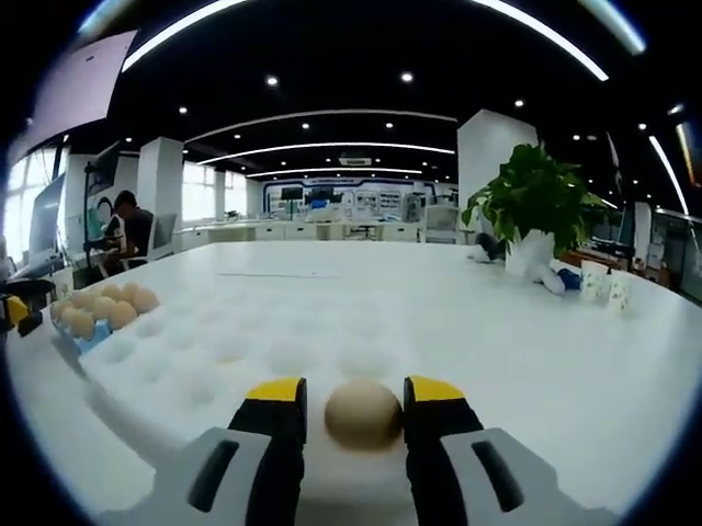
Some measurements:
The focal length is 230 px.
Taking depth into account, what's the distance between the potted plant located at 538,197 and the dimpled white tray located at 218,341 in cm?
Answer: 59.0
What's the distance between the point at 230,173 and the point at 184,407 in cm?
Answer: 627.0
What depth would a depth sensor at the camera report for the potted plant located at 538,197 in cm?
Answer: 36.4
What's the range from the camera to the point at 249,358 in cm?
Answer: 15.0
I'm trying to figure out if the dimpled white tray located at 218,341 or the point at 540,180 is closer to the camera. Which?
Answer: dimpled white tray located at 218,341
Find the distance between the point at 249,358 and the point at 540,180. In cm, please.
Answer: 58.2
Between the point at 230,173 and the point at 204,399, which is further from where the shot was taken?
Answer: point at 230,173
